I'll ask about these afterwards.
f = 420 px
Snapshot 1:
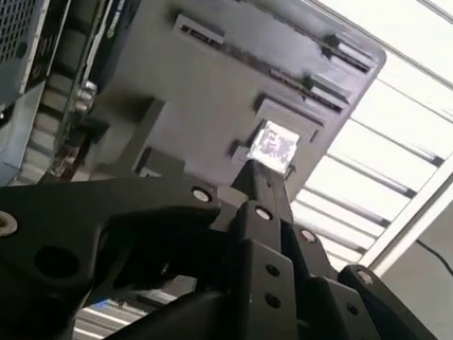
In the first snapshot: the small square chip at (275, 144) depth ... 356 mm
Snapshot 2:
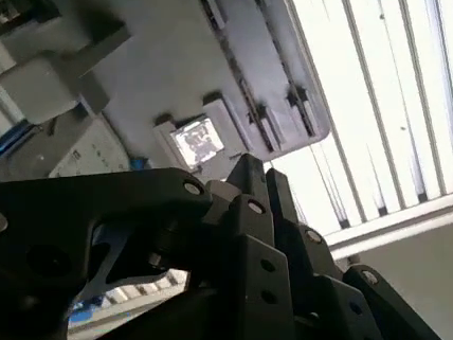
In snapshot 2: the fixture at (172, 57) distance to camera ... 337 mm
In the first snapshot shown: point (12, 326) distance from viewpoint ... 67 mm
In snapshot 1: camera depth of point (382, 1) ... 314 mm
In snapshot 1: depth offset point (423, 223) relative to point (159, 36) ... 80 mm
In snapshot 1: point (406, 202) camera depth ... 399 mm
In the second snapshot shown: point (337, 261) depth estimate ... 442 mm
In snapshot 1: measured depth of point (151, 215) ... 95 mm
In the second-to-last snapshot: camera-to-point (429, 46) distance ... 329 mm
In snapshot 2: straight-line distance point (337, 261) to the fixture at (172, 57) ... 268 mm
